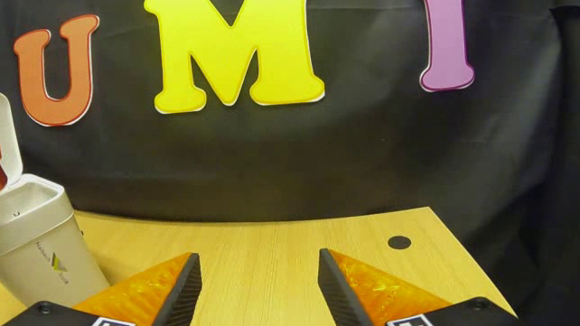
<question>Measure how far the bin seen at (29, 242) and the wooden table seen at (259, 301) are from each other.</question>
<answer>415 millimetres</answer>
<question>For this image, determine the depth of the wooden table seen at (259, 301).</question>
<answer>495 millimetres</answer>
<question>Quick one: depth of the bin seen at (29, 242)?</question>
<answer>269 millimetres</answer>
